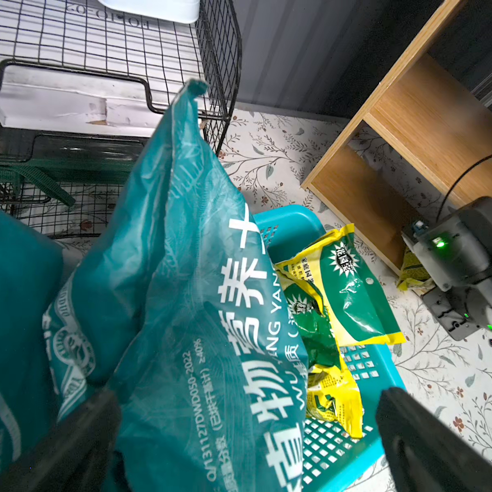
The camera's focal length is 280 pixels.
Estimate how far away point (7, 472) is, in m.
0.061
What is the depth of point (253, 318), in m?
0.167
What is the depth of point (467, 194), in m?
0.357
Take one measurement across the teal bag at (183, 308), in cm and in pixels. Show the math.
Physical span ≈ 11.9 cm
Opposite edges: (50, 358), (275, 274)
Apparent span = √((275 - 50)² + (358 - 274)²) = 240 px
